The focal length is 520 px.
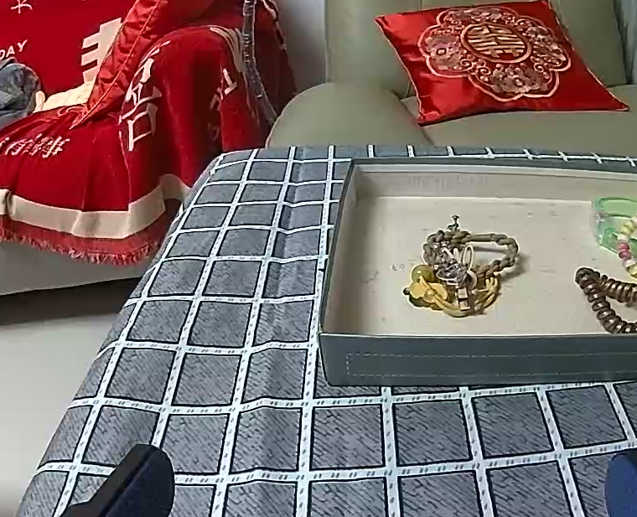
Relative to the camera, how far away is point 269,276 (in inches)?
13.71

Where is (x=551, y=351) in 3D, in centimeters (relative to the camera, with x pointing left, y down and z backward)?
(-11.1, 4.4, -22.8)

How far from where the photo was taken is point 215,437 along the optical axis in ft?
0.791

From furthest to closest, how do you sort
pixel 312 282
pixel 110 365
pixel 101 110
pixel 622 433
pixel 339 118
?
1. pixel 101 110
2. pixel 339 118
3. pixel 312 282
4. pixel 110 365
5. pixel 622 433

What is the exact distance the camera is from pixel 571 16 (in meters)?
1.109

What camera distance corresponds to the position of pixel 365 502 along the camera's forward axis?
0.662 feet

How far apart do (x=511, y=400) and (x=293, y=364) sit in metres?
0.117

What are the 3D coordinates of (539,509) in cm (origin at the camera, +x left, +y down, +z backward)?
(-9.1, 10.6, -18.5)

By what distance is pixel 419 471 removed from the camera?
0.211 metres

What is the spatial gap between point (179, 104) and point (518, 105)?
605 mm

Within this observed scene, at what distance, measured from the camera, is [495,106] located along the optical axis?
0.872 m

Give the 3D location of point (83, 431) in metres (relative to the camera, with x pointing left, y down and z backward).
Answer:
(0.127, 0.088, -0.244)

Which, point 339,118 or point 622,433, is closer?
point 622,433

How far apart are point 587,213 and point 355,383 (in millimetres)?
254

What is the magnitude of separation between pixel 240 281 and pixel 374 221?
113 millimetres

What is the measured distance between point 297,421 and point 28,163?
0.977 meters

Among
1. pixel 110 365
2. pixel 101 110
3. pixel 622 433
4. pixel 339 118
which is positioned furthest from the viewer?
pixel 101 110

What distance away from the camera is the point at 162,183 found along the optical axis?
93.0 centimetres

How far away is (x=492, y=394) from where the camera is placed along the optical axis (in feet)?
0.798

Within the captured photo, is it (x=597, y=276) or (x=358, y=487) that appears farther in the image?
(x=597, y=276)

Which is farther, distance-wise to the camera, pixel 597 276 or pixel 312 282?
pixel 312 282

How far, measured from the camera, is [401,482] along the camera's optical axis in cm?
20.8

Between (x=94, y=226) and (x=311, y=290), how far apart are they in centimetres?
78.3
